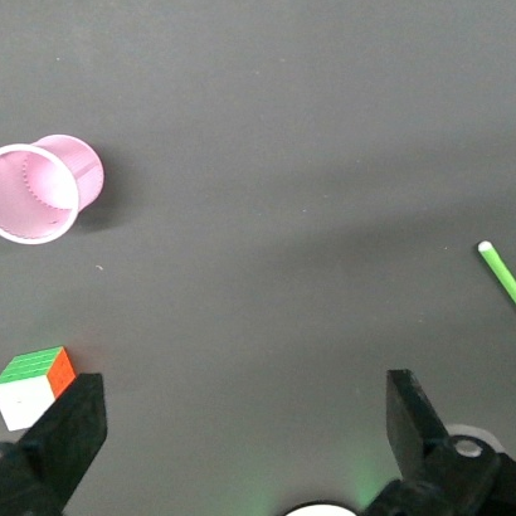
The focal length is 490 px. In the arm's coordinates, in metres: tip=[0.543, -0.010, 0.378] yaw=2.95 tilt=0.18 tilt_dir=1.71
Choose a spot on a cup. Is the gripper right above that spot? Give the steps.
Cup: pixel (32, 189)
Spot straight below the gripper: (247, 185)
Error right in the picture ≈ -0.225 m
Error up in the picture ≈ 0.005 m
Picture right, in the arm's axes = (cos(yaw), sin(yaw)) = (cos(2.95), sin(2.95)) = (-0.982, 0.190)
Picture up, in the arm's axes = (-sin(yaw), cos(yaw)) = (-0.190, -0.982)
Move = error right × picture right + error up × picture up = -0.225 × (-0.982, 0.190) + 0.005 × (-0.190, -0.982) = (0.220, -0.048) m
Target = tip + move = (0.543, -0.010) + (0.220, -0.048) = (0.763, -0.058) m
Distance to move = √(0.220² + (-0.048)²) = 0.225 m
Lined up (within 0.02 m)? 0.225 ≥ 0.02, so no
